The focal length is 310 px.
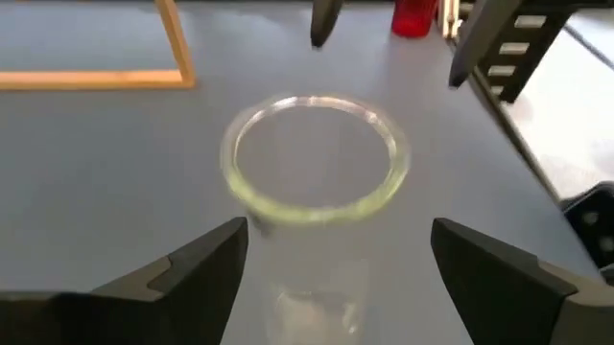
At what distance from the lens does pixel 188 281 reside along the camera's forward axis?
6.6 centimetres

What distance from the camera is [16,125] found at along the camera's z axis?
0.947 feet

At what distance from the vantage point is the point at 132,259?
20.6cm

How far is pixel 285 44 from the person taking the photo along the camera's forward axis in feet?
1.284

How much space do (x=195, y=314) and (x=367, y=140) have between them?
0.775ft

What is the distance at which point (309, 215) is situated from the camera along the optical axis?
225 millimetres

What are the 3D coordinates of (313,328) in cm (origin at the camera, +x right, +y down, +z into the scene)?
(0.2, 8.9, 18.0)

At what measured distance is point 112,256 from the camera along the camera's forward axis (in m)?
0.207

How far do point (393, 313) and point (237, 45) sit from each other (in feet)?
1.143

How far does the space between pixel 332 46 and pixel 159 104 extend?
0.710ft

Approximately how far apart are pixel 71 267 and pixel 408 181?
0.248 metres

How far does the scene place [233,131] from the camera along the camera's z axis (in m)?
0.285

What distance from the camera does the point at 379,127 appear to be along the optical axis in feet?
0.961

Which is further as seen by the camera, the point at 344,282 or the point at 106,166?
the point at 106,166

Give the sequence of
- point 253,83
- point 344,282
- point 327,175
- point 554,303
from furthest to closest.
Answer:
1. point 253,83
2. point 327,175
3. point 344,282
4. point 554,303

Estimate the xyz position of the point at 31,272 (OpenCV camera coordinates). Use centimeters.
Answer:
(-18.0, 6.3, 19.9)

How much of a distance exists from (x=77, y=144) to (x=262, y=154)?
0.547 feet

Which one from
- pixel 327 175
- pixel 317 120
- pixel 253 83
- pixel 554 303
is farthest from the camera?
pixel 253 83

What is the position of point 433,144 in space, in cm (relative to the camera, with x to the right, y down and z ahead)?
(11.2, -2.9, 28.1)

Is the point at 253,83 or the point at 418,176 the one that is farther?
the point at 253,83

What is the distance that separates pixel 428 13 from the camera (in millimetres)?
391

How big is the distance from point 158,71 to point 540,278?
0.370m

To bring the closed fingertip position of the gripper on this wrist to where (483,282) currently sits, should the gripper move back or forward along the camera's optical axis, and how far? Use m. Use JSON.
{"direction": "back", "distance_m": 0.031}

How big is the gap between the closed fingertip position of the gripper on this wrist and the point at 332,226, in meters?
0.117

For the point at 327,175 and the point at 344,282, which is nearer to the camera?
the point at 344,282

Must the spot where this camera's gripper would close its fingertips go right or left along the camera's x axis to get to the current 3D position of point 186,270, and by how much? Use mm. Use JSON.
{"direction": "left", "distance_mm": 37}

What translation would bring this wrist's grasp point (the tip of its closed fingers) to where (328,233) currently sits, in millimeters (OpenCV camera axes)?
(3, 22, 112)
